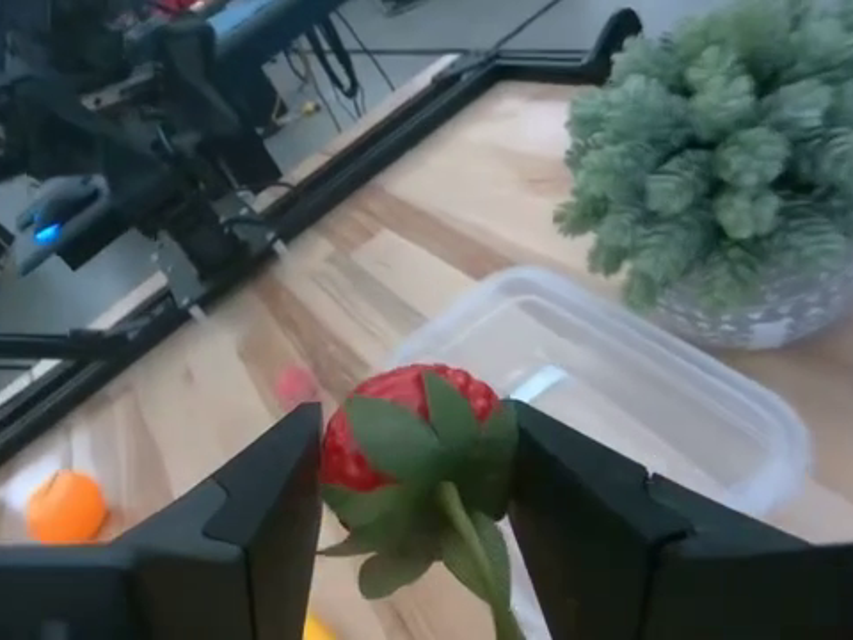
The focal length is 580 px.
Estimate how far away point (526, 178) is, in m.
0.476
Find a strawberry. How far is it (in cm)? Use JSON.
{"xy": [407, 427], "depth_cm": 8.9}
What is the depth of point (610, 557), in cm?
6.7
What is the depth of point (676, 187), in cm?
21.2
